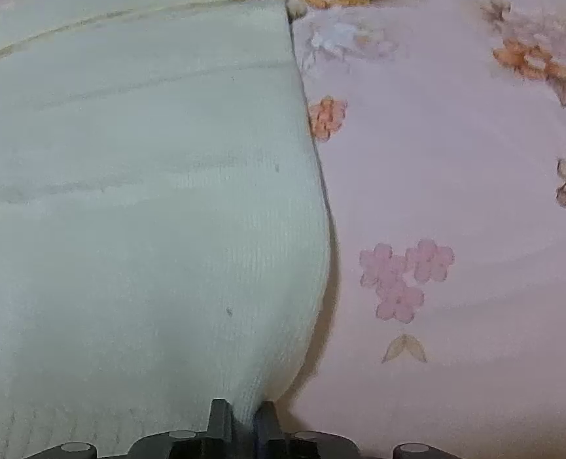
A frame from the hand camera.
farther item, the surface at (x=230, y=257) vs the surface at (x=304, y=337): The surface at (x=230, y=257)
the surface at (x=336, y=305) depth: 19 cm
the surface at (x=307, y=252) z-depth: 20 cm
the surface at (x=565, y=218)–the surface at (x=307, y=252) distance: 13 cm
the surface at (x=565, y=218) observed depth: 21 cm
the surface at (x=184, y=337) depth estimate: 18 cm
